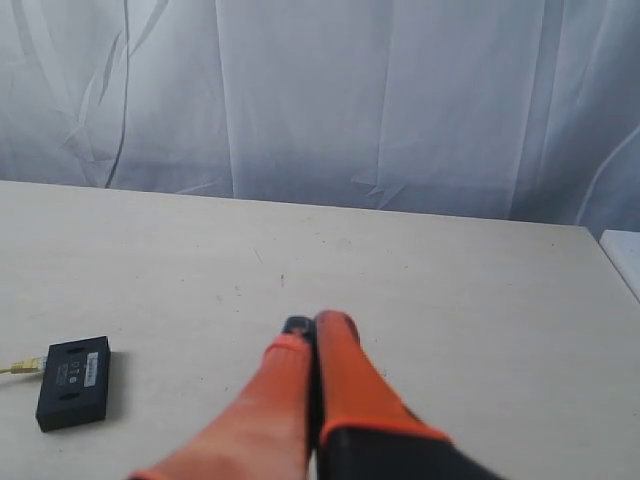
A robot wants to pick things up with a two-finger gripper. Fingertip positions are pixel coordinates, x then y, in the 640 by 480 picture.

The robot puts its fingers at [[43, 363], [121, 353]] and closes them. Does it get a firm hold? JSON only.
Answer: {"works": true}

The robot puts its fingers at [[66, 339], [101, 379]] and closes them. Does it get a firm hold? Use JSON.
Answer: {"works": false, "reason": "finger_hits_object"}

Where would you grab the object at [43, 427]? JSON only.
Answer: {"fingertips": [[35, 394], [121, 378]]}

